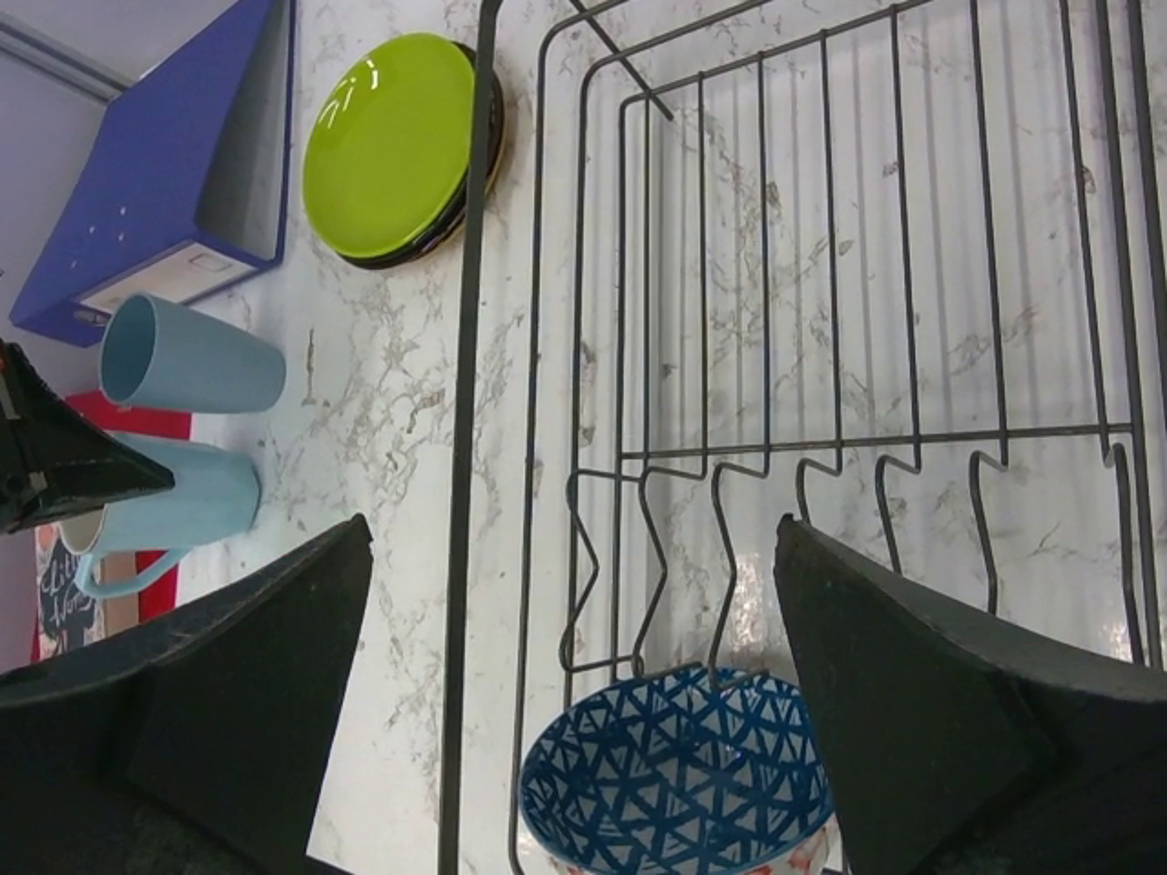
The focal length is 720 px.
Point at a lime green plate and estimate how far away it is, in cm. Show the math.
Location: (387, 155)
Endpoints: (338, 252), (444, 40)
Apparent span = √((444 − 338)² + (252 − 40)²) = 237 px
Physical span ≈ 15.0 cm
Distance from the camera = focal length × physical span ÷ apparent span = 720 × 15.0 ÷ 237 = 45.6 cm
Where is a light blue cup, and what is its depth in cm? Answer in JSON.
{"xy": [212, 502], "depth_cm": 50.4}
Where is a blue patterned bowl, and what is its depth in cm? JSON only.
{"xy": [666, 773], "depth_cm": 30.2}
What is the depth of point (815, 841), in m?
0.21
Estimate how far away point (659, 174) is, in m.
0.39
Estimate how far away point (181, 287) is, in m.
0.59
